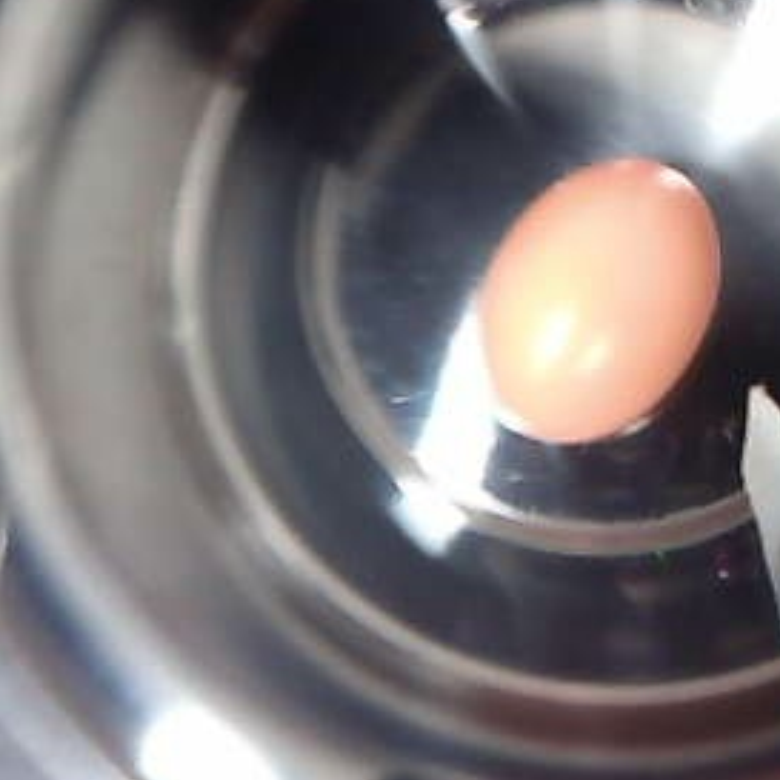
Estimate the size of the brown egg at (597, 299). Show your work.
Real span ≈ 5.7 cm
Endpoints: (530, 435), (664, 167)
Apparent span = sqrt((664 - 530)^2 + (435 - 167)^2) = 300 px
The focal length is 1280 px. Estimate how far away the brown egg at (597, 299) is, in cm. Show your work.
Distance = focal length * real span / apparent span = 1280 * 5.7 / 300 = 24.3 cm
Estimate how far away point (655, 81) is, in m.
0.292
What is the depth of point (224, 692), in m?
0.204
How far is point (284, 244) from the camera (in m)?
0.284
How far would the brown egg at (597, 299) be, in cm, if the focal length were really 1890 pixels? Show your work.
Distance = focal length * real span / apparent span = 1890 * 5.7 / 300 = 35.9 cm
